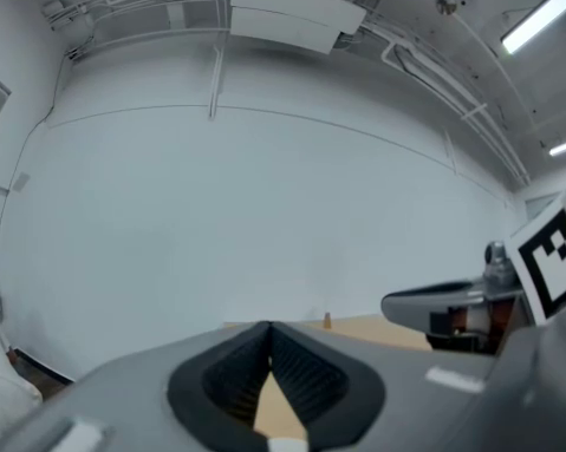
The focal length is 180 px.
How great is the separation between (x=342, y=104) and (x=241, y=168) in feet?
3.415

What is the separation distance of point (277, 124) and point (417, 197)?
1270 mm

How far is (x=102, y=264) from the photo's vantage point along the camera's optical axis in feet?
2.197

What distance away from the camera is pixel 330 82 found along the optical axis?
1338mm

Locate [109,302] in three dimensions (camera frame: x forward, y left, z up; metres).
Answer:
(0.647, 0.928, -0.412)

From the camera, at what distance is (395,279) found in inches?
45.36

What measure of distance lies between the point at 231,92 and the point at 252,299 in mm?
1368

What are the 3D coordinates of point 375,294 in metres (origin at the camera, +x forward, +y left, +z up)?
(1.086, -0.618, -0.443)

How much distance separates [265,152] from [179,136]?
1.763 ft

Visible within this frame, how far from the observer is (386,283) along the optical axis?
3.691 ft

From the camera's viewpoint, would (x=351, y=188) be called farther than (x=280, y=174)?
Yes

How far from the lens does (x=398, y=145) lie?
1399mm

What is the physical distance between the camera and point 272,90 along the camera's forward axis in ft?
3.792

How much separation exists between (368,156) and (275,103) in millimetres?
765

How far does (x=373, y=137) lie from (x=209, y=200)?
133.6cm

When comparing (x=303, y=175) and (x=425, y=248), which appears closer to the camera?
(x=303, y=175)

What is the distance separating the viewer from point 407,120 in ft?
5.050

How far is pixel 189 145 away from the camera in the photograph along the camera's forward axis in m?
0.917

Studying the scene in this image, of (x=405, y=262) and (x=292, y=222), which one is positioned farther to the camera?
(x=405, y=262)

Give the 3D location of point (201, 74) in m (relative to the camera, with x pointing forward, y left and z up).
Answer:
(1.016, 0.562, 1.136)

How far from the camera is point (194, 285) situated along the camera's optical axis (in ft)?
2.649
